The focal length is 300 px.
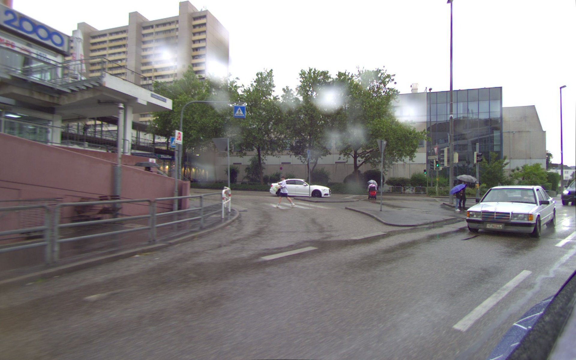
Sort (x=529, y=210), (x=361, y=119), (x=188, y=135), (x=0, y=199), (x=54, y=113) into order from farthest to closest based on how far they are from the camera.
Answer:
(x=188, y=135), (x=361, y=119), (x=54, y=113), (x=529, y=210), (x=0, y=199)

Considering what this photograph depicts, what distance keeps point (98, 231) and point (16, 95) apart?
313 inches

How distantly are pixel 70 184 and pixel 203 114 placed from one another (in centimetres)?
3371

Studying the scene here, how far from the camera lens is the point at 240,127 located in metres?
37.1

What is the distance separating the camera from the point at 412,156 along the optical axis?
125ft

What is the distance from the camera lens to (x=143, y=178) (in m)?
11.3

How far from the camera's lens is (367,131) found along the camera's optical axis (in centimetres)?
3061

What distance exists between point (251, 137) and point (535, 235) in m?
30.9

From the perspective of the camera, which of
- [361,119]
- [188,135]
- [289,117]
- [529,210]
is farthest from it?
[188,135]

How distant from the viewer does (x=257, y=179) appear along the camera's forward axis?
49.4 metres

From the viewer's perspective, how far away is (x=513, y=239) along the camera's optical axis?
7.62 metres

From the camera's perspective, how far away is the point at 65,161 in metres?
8.64

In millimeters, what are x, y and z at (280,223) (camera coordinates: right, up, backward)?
(-122, -1573, -10446)

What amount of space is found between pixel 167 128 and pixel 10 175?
3935 centimetres

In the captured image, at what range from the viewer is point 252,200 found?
19214 mm

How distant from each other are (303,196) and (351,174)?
21.8 m

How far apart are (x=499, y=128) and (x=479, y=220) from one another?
4321cm

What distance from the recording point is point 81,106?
17.2 metres

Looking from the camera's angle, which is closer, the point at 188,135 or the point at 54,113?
the point at 54,113

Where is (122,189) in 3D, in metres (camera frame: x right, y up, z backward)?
(-5.68, -0.45, -10.46)

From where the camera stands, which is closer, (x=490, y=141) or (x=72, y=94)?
(x=72, y=94)

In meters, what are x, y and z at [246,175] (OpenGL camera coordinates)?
(-6.26, 0.23, -49.83)

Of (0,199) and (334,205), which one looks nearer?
(0,199)
